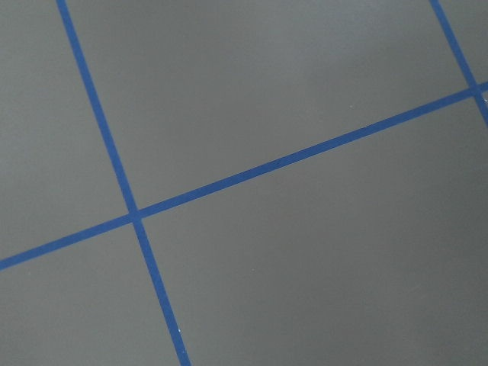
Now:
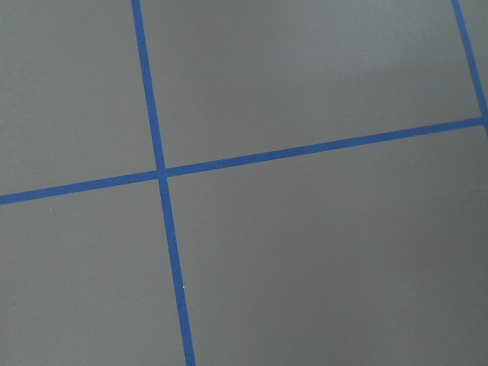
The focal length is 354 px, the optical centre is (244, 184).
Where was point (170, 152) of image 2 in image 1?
[139, 191]
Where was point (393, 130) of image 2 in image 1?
[372, 122]
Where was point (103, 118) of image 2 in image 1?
[64, 169]
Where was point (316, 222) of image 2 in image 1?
[306, 237]
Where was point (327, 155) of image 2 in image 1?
[306, 163]
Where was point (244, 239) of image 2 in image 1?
[233, 268]
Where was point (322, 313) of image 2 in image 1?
[329, 332]
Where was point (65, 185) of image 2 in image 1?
[39, 247]
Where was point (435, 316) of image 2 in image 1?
[451, 314]
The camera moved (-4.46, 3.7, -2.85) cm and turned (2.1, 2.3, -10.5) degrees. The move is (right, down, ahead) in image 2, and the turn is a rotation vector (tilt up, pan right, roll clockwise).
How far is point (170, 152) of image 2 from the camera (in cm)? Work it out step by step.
Same point in image 1: (139, 191)
Lens distortion: small
Corrected for the turn = (139, 191) rotated by (-2.1, -2.3, 10.5) degrees = (123, 183)
Disparity in x = 123 - 170 = -47 px
Pixels from centre = 123 - 244 = -121 px
Depth = (focal length * move right - pixels from centre * move ahead) / disparity = (354 * (-4.46) - (-121) * (-2.85)) / (-47) = (-1578.84 - 344.85) / (-47) = -1923.69 / (-47) = 40.9 cm
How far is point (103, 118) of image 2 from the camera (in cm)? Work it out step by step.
Same point in image 1: (64, 169)
Lens distortion: small
Corrected for the turn = (64, 169) rotated by (-2.1, -2.3, 10.5) degrees = (51, 147)
Disparity in x = 51 - 103 = -52 px
Pixels from centre = 51 - 244 = -193 px
Depth = (focal length * move right - pixels from centre * move ahead) / disparity = (354 * (-4.46) - (-193) * (-2.85)) / (-52) = (-1578.84 - 550.05) / (-52) = -2128.89 / (-52) = 40.9 cm
